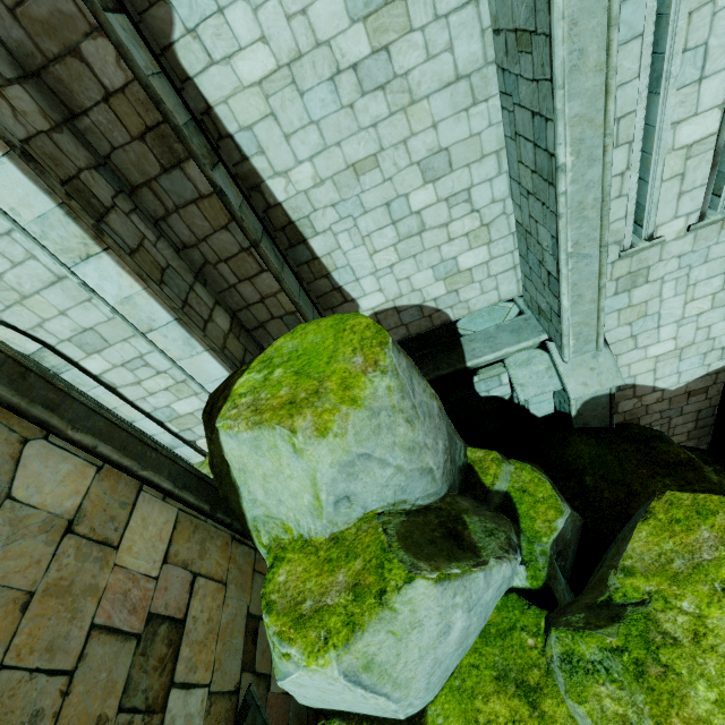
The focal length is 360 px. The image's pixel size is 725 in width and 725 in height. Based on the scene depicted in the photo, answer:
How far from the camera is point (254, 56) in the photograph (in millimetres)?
4180

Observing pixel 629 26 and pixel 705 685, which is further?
pixel 629 26

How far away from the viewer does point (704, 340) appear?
6391 mm

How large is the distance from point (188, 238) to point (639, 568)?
239 inches

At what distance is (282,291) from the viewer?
5523 millimetres

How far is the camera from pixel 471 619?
3.24 metres

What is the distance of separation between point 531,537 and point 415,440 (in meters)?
2.17

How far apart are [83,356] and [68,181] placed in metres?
2.58

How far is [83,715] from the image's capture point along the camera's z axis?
7.06 ft

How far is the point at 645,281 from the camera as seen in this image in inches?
222

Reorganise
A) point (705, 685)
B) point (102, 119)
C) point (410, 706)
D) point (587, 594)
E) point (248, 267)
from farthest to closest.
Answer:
1. point (248, 267)
2. point (102, 119)
3. point (587, 594)
4. point (410, 706)
5. point (705, 685)

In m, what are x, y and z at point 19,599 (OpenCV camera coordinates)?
(-1.95, 1.35, 2.06)

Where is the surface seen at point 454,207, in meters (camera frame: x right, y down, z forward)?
(1.42, -2.38, 5.59)

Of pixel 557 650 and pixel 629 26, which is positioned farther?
pixel 629 26

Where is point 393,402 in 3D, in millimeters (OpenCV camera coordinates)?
(280, 361, 3256)

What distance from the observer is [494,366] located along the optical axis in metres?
6.66

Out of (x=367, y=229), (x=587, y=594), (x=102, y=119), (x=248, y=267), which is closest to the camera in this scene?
(x=587, y=594)

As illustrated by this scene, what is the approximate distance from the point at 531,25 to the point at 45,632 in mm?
5879

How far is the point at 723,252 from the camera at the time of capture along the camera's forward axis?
17.6 ft

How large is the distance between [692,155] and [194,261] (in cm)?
648

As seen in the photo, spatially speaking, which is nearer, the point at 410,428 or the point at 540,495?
the point at 410,428

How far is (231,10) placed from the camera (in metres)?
3.91

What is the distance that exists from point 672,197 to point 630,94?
160 centimetres
